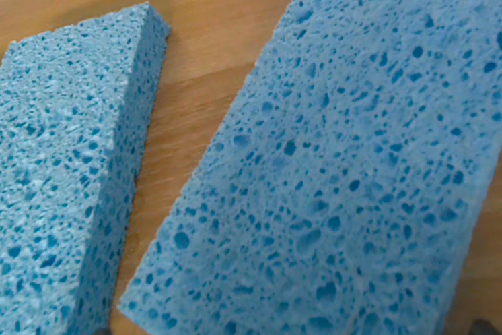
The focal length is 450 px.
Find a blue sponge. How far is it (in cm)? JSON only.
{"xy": [293, 284], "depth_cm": 10.7}
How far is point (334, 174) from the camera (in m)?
0.117
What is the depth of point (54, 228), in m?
0.139
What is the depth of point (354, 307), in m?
0.100
